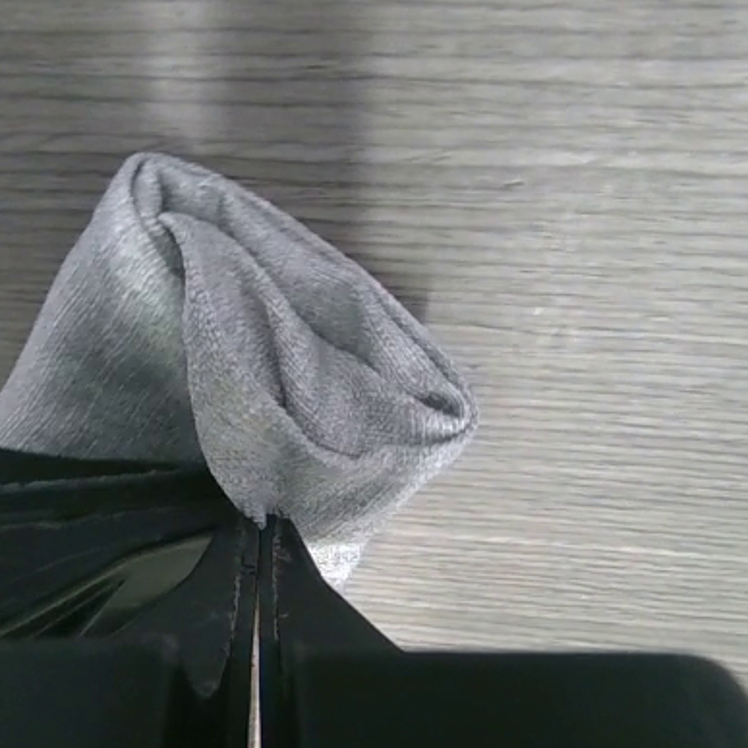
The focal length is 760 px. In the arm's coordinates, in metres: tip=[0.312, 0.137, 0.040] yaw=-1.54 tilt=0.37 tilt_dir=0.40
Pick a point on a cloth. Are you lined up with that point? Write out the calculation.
Cloth: at (205, 329)
Going straight down, the gripper lands at: (280, 462)
Gap right in the picture ≈ -0.008 m
Gap up in the picture ≈ 0.045 m
Picture right, in the arm's axes = (cos(yaw), sin(yaw)) = (cos(-1.54), sin(-1.54)) = (0.031, -1.000)
Picture up, in the arm's axes = (-sin(yaw), cos(yaw)) = (1.000, 0.031)
Move = gap right × picture right + gap up × picture up = -0.008 × (0.031, -1.000) + 0.045 × (1.000, 0.031) = (0.045, 0.009) m
Goal = tip + move = (0.312, 0.137) + (0.045, 0.009) = (0.357, 0.146) m
Distance to move = √(0.045² + 0.009²) = 0.046 m
Lined up (within 0.02 m)? 0.046 ≥ 0.02, so no
